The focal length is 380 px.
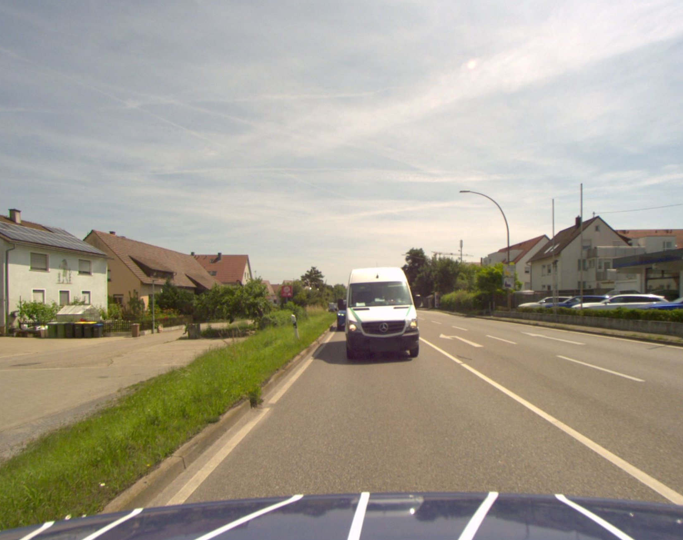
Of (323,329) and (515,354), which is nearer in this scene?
(515,354)

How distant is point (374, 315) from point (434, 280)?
70.0 m

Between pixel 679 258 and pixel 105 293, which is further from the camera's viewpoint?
pixel 105 293

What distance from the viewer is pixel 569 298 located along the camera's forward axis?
26.6 metres

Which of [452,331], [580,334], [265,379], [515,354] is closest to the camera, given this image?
[265,379]

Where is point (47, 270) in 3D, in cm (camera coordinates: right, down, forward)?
(-2282, 24, 3144)

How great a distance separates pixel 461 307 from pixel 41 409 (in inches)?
1561

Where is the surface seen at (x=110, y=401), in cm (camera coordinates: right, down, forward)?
(-528, 304, 888)

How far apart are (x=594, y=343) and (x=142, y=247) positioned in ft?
175

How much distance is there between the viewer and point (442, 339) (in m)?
15.1

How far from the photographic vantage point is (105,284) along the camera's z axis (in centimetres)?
3786

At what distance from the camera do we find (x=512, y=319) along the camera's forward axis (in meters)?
24.9

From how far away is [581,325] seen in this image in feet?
57.2

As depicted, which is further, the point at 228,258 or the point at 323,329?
the point at 228,258

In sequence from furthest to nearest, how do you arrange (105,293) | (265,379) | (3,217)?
(105,293) > (3,217) > (265,379)

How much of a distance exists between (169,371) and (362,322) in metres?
7.22

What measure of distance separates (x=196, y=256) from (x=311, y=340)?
73584 millimetres

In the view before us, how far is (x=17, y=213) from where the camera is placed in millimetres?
33069

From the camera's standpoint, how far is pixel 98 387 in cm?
1034

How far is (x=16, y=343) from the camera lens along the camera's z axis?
80.3 ft

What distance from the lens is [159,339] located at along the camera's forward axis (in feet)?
83.7

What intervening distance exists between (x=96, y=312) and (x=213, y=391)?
2972 cm

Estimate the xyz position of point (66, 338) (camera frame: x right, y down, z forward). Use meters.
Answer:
(-18.47, 4.76, 26.72)
